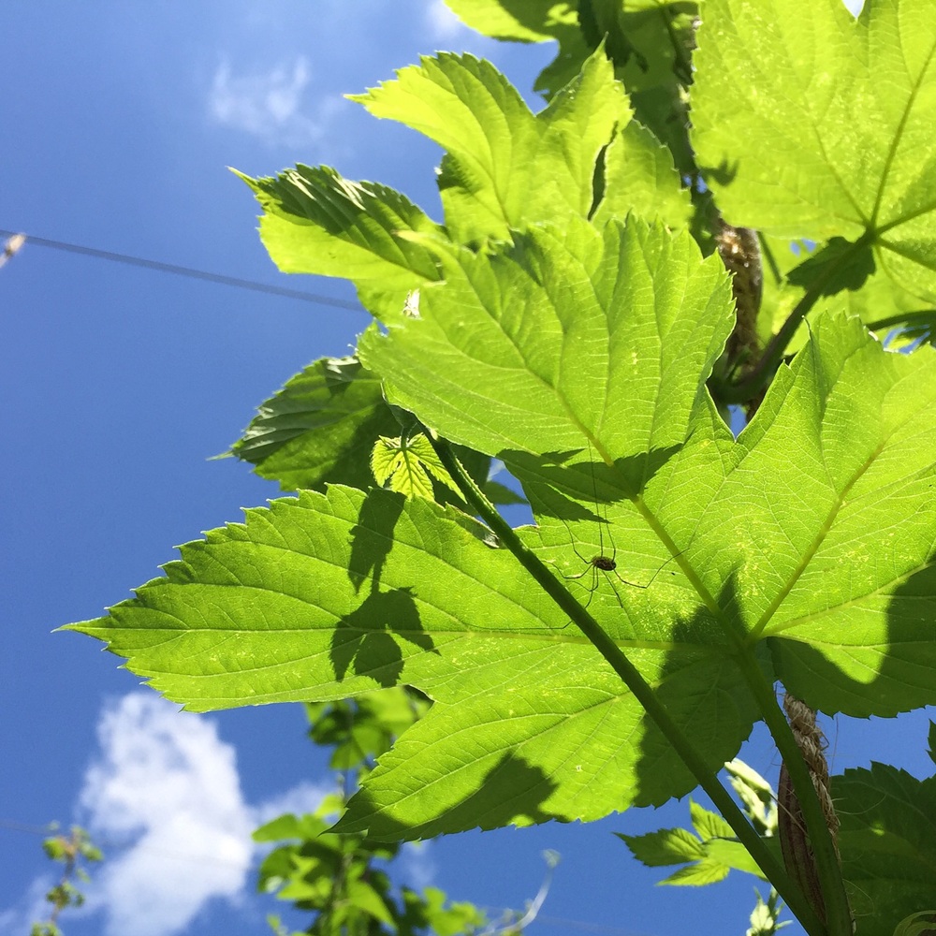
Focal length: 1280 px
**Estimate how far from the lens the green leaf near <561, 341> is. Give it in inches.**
about 7.5 inches

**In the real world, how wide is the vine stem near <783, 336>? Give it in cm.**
about 0.3 centimetres

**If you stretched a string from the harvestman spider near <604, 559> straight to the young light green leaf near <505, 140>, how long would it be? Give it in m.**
about 0.117 metres

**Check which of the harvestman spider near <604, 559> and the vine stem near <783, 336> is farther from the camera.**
the vine stem

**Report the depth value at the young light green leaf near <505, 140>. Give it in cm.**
about 28.8 centimetres

